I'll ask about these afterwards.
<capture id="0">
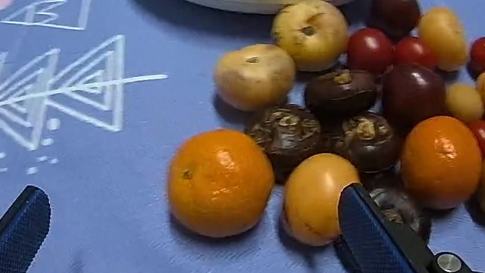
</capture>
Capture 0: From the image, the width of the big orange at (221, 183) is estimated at 45 millimetres.
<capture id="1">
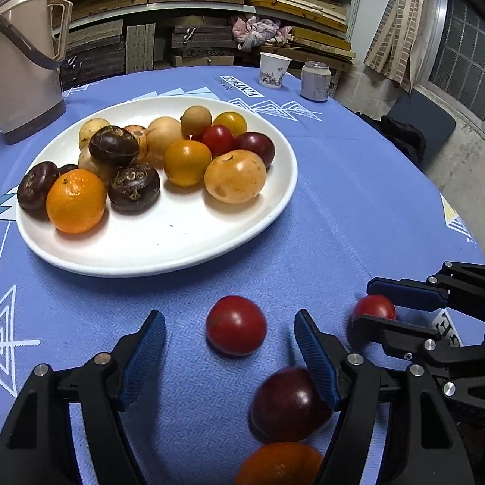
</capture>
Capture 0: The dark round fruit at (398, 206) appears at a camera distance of 133 millimetres.
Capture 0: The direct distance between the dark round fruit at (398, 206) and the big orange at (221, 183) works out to 81 millimetres.
